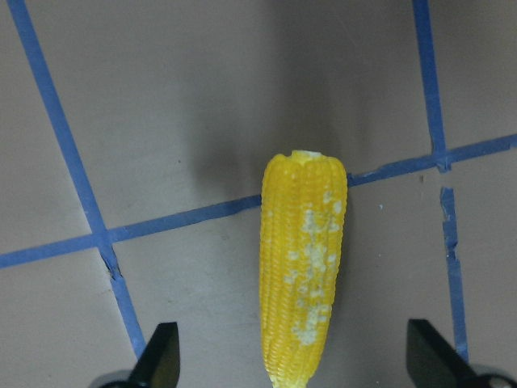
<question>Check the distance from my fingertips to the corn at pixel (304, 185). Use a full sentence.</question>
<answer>The gap from the gripper tips to the corn at pixel (304, 185) is around 8.1cm.</answer>
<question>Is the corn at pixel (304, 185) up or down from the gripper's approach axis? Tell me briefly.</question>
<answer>It's up.</answer>
